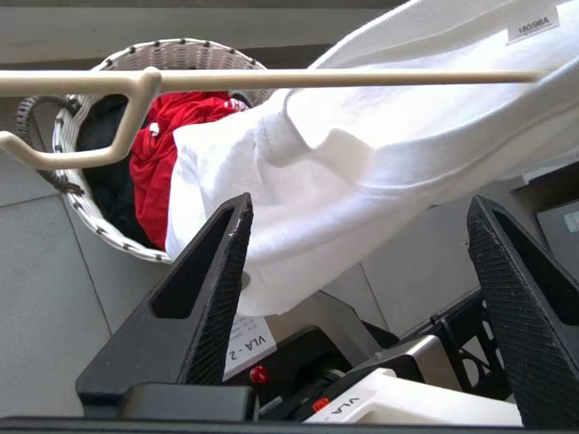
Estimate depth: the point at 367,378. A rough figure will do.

approximately 53 cm

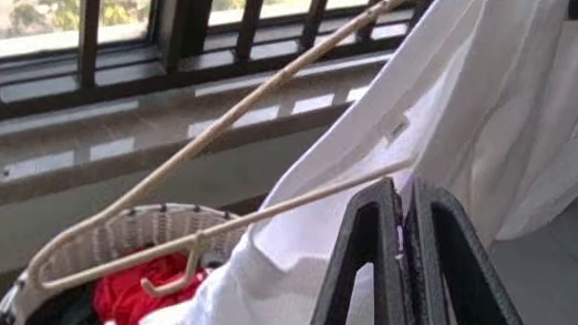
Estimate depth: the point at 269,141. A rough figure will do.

approximately 138 cm

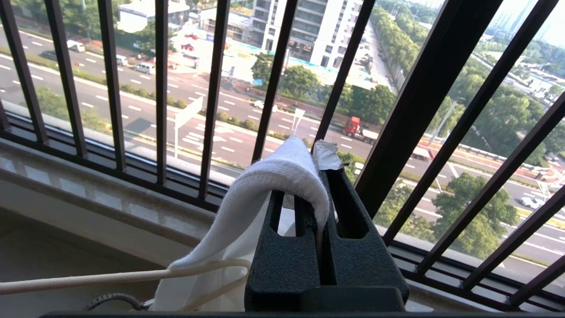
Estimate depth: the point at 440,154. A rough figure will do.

approximately 49 cm

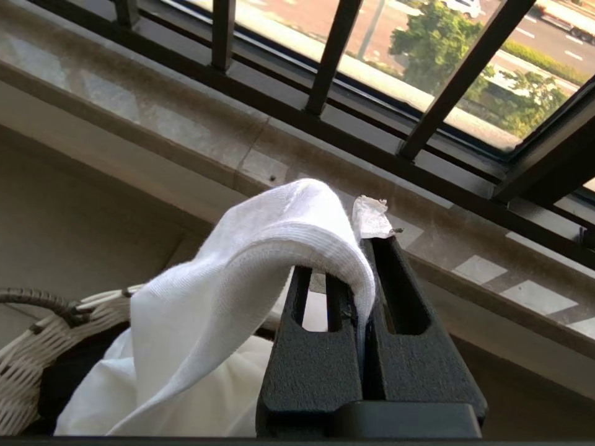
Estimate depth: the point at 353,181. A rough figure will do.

approximately 60 cm

